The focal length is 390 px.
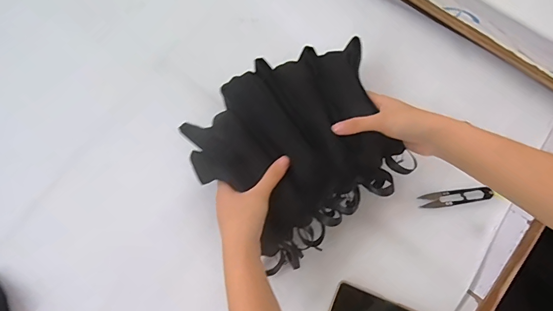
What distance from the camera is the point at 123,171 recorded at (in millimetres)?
613

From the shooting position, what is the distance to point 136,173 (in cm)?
61.9

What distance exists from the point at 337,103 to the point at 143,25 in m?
0.378

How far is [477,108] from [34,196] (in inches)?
27.30

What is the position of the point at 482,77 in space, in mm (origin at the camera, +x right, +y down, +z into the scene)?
(328, -123, 613)

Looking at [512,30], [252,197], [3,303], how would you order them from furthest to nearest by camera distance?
[512,30]
[3,303]
[252,197]

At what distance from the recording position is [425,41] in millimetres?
627

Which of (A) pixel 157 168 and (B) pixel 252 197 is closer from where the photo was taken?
(B) pixel 252 197

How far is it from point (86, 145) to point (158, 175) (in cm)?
11.7

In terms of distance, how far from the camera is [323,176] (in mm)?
459

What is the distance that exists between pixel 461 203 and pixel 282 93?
302mm

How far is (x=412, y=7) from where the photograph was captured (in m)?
0.628

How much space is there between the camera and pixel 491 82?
2.012ft

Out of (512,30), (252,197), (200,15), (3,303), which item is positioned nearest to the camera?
(252,197)

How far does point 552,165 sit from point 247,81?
0.340 m

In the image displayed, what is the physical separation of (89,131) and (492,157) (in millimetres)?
562

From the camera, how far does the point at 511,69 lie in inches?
23.74

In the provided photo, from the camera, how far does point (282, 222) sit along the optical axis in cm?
47.4

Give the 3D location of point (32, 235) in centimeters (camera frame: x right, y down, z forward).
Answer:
(-34.7, 11.3, 55.0)

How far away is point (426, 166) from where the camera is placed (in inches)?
22.11

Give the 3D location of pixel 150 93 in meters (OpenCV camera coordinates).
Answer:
(-0.213, -0.105, 0.651)

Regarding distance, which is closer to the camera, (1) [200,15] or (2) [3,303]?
(2) [3,303]

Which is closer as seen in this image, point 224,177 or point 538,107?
point 224,177
